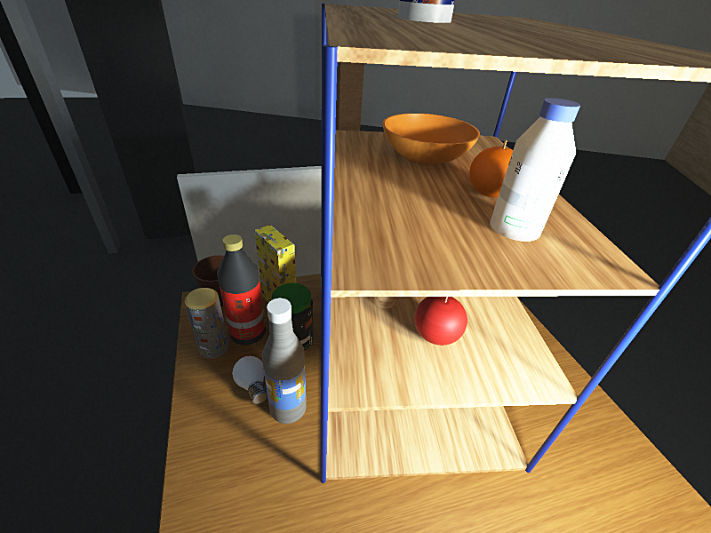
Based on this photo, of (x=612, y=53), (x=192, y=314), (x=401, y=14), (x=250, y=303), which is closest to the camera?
(x=612, y=53)

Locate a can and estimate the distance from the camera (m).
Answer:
(207, 322), 0.625 m

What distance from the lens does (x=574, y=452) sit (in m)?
0.584

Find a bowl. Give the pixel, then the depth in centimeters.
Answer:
(431,133), 59.6 centimeters

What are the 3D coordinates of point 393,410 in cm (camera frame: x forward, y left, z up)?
(61.5, -6.3, -23.9)

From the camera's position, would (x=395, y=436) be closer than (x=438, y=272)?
No

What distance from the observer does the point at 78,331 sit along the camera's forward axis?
4.956ft

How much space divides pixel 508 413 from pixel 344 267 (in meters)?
0.473

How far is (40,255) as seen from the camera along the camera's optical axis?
1882 mm

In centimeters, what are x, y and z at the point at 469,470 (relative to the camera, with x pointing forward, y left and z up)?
(54.6, -16.8, -30.0)

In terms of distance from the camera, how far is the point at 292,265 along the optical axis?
713 mm

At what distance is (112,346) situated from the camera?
1.465m

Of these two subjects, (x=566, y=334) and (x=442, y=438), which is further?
(x=566, y=334)

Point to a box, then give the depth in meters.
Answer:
(274, 259), 0.696 meters

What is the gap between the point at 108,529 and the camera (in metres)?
0.990

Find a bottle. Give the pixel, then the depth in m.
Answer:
(241,293), 0.635 m

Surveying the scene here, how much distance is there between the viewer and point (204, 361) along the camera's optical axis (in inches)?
26.67

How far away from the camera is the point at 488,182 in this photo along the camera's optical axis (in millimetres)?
437

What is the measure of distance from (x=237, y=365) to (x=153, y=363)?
99.9 cm

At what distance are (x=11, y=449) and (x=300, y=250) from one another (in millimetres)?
1069

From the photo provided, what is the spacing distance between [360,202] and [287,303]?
6.34 inches
